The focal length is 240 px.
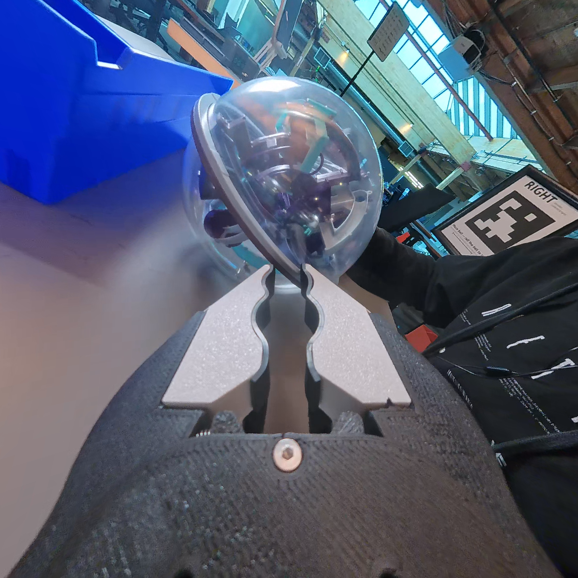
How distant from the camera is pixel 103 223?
0.17 meters

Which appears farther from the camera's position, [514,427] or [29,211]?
[514,427]

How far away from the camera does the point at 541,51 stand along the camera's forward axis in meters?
3.57

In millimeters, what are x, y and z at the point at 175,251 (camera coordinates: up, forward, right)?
(31, 202, -94)

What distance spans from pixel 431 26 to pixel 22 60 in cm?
705.3

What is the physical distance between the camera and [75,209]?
0.547 feet

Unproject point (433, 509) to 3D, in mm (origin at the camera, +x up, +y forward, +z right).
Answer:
(-39, 43, 26)

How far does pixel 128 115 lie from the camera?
166 mm

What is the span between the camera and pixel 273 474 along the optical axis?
4.7 centimetres

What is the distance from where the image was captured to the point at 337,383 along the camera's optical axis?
0.07 m

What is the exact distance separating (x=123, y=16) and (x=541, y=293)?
4.62 meters

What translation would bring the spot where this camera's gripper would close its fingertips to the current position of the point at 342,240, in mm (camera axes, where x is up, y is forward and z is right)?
(16, 0, 34)

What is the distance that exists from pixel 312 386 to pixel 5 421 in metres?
0.12

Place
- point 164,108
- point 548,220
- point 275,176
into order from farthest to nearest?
point 548,220, point 164,108, point 275,176

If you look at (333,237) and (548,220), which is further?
(548,220)

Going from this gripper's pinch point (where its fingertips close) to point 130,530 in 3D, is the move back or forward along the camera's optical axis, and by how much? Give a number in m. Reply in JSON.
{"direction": "back", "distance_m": 0.112}

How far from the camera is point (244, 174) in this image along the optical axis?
135 mm

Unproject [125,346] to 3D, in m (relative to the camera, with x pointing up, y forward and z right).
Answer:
(-0.031, 0.132, -0.090)

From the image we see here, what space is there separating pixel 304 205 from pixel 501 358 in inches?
11.76

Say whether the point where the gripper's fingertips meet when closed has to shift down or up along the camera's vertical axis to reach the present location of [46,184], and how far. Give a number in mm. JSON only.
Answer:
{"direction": "up", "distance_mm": 48}

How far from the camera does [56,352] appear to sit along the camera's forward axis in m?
0.11

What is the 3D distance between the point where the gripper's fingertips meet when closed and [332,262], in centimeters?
2.8

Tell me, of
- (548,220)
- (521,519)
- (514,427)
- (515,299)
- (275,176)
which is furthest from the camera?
(548,220)

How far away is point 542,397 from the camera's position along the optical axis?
23.0cm

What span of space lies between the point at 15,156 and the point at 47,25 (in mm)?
73

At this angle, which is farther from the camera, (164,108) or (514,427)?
(514,427)

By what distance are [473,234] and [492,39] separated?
17.557 feet
